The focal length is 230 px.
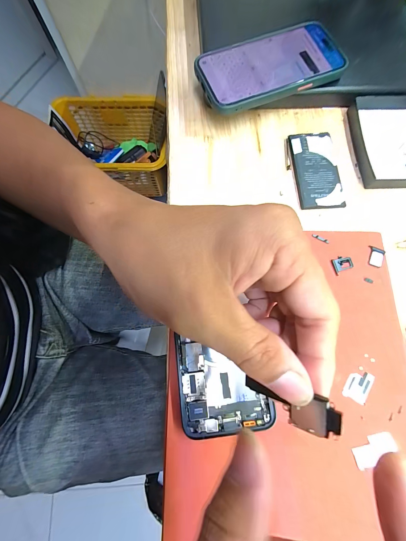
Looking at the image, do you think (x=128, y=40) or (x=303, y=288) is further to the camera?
(x=128, y=40)

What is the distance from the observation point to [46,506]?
0.762 meters

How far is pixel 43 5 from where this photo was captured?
527mm

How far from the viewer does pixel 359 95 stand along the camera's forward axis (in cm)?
25.0

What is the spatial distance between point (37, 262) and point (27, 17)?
134.5cm

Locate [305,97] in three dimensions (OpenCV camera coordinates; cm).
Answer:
(11.0, -18.6, 25.1)

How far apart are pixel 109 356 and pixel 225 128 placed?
35.9cm

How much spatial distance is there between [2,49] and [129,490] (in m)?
1.880

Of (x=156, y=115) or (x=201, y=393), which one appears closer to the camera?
(x=201, y=393)

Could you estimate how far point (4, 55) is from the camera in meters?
1.104

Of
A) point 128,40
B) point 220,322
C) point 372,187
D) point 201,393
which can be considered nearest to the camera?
point 220,322

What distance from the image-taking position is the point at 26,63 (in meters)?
1.139

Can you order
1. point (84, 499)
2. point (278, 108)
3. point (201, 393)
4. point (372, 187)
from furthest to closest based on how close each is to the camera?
point (84, 499) → point (278, 108) → point (372, 187) → point (201, 393)

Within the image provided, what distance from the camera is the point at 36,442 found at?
0.286 metres

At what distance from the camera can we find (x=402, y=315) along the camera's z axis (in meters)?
0.207

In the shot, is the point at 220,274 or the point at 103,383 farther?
the point at 103,383

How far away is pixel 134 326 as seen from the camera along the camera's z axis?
1.241ft

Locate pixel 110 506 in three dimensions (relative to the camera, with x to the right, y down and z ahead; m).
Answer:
(-0.284, 0.726, 0.723)

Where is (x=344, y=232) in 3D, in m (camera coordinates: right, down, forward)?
(0.135, -0.036, 0.223)

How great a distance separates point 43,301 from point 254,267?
0.333 meters

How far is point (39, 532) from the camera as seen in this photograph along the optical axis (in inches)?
27.93

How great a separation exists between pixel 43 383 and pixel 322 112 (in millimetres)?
484

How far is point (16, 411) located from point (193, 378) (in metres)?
0.268
